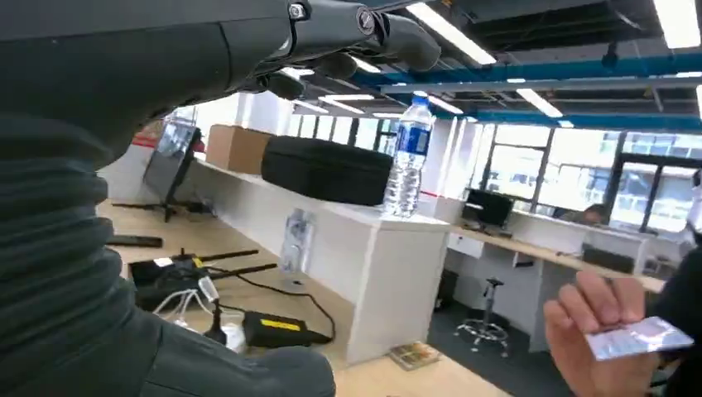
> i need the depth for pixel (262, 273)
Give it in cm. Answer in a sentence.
From the lens, pixel (262, 273) is about 89.9 centimetres away.
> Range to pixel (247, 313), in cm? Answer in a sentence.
From the lens, pixel (247, 313) is about 57.1 centimetres away.
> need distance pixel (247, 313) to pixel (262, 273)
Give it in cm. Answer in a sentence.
Going straight from pixel (247, 313) to pixel (262, 273) covers 33.3 centimetres.
